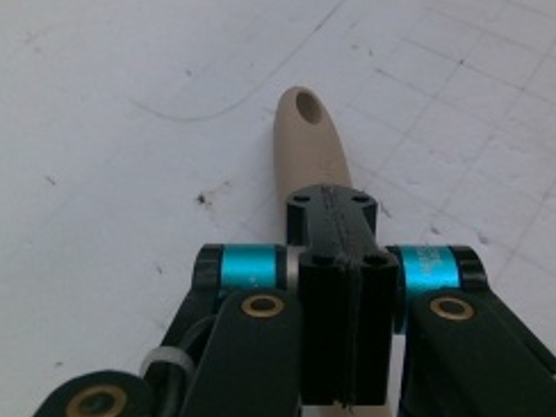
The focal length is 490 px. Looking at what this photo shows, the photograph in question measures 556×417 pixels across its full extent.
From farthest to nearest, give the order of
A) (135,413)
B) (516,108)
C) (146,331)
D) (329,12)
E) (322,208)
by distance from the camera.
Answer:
(329,12) > (516,108) > (146,331) > (322,208) > (135,413)

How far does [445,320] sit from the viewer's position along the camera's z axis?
0.210 feet

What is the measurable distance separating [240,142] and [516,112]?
3.73 inches

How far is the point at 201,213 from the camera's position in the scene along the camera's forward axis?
160 mm

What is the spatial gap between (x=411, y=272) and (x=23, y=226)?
0.138 meters

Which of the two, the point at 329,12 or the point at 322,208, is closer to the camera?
the point at 322,208

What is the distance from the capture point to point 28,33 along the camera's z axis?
0.710ft

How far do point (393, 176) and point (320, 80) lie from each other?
0.049 metres

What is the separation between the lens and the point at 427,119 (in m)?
0.169

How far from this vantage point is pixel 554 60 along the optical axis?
0.580 ft

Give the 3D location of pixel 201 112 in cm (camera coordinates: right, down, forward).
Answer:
(-2.8, -3.5, 18.2)

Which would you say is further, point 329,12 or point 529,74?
point 329,12

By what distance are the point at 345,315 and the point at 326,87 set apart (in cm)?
12.5

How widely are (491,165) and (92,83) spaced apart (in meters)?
0.152

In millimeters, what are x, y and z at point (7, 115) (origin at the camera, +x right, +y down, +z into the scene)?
(-106, -37, 192)

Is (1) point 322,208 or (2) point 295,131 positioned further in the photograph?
(2) point 295,131

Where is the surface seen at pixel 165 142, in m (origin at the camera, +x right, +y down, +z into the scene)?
(-0.040, -0.024, 0.177)

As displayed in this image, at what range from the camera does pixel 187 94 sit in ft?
0.614

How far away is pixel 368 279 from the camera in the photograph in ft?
0.235

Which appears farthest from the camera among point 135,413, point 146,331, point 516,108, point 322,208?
point 516,108

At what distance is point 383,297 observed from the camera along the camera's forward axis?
0.236ft

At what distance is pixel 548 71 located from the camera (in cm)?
17.5

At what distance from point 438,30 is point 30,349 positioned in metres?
0.180
